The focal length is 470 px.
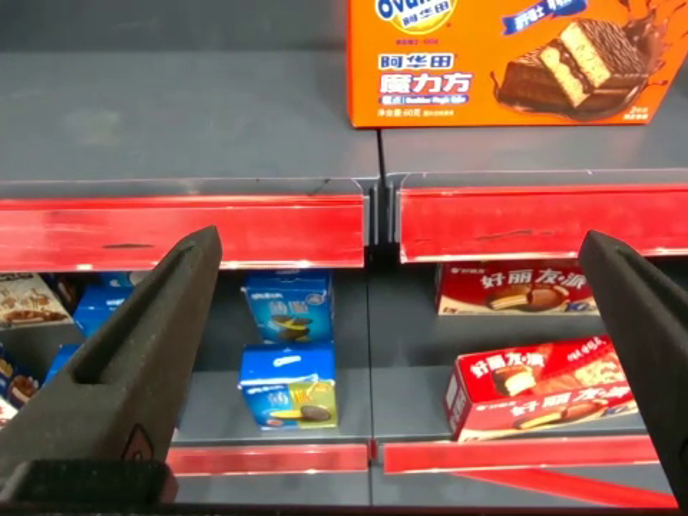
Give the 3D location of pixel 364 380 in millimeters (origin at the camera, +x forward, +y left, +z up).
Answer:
(617, -28, -161)

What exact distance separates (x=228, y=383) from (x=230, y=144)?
1.349ft

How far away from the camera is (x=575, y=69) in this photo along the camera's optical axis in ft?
0.801

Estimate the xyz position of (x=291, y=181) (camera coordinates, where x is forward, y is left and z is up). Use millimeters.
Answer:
(251, 27, 41)

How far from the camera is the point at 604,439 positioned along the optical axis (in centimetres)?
54.7

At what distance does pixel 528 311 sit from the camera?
65.3 centimetres

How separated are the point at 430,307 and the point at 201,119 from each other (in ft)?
1.516

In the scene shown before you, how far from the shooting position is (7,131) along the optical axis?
0.945 ft

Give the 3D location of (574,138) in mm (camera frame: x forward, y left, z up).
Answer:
(264, -134, 70)

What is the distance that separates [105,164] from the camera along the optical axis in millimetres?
266

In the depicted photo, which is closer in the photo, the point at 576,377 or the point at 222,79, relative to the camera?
the point at 222,79

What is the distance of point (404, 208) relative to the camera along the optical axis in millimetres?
247

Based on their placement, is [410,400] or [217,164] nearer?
[217,164]

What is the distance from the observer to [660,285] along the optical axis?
0.095m

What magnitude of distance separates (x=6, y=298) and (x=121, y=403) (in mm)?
676

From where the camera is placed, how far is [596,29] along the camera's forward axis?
228 millimetres

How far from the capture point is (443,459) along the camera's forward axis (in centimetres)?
57.4

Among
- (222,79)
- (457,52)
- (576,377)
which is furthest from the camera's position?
(576,377)

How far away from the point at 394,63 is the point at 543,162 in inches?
3.82

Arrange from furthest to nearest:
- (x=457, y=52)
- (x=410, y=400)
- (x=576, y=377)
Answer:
(x=410, y=400) > (x=576, y=377) > (x=457, y=52)

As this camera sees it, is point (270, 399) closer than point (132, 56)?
No

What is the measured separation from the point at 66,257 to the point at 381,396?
0.431m
